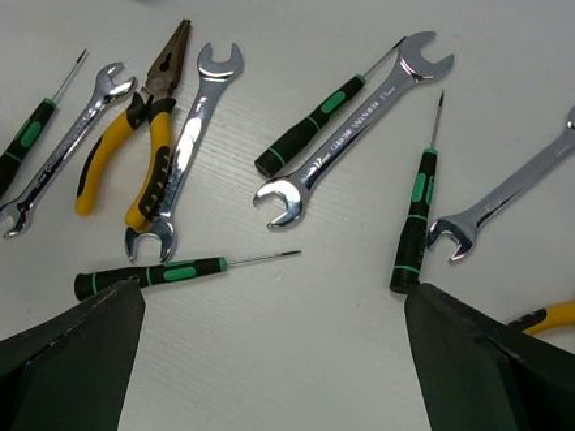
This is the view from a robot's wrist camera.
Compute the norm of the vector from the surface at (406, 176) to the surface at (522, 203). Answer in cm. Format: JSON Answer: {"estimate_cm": 7.6}
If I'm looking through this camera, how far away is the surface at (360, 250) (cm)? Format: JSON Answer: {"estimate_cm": 33.3}
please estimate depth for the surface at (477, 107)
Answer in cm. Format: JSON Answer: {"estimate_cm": 35.6}
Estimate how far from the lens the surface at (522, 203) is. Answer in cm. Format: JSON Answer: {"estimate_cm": 33.6}
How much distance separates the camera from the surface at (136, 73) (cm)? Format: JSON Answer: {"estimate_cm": 37.7}
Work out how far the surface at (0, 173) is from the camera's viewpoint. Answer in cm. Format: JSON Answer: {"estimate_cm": 34.8}
